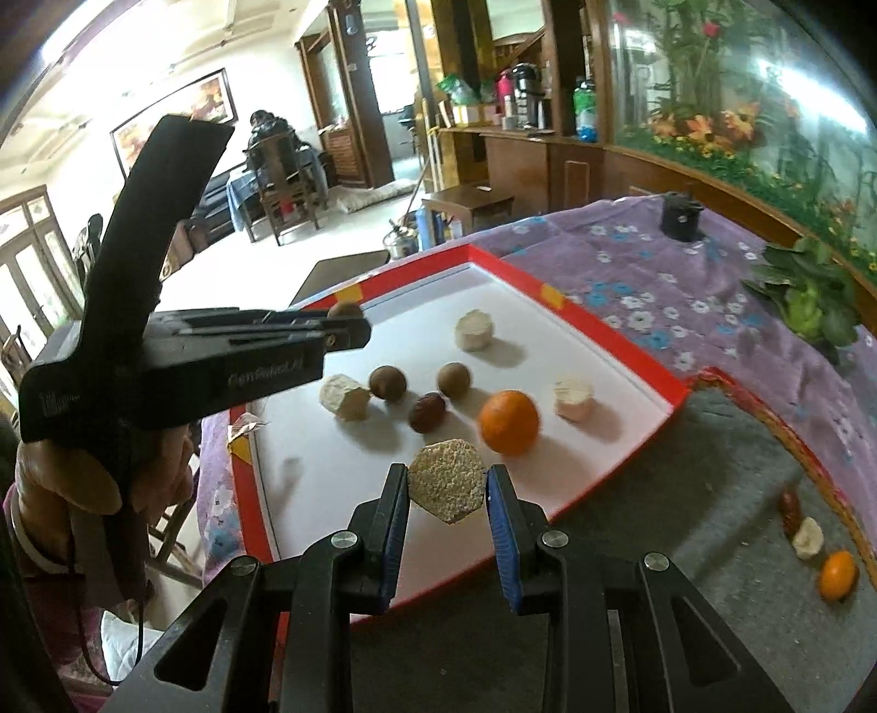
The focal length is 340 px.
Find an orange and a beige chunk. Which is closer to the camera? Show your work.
Orange: at (510, 417), depth ≈ 17.3 cm
Beige chunk: at (445, 476), depth ≈ 12.0 cm
Compare the depths: 12.0 < 17.3
Answer: beige chunk
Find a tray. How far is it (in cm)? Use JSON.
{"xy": [315, 466], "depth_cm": 20.4}
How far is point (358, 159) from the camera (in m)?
3.08
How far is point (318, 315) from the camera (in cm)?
18.7
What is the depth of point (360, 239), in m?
2.30
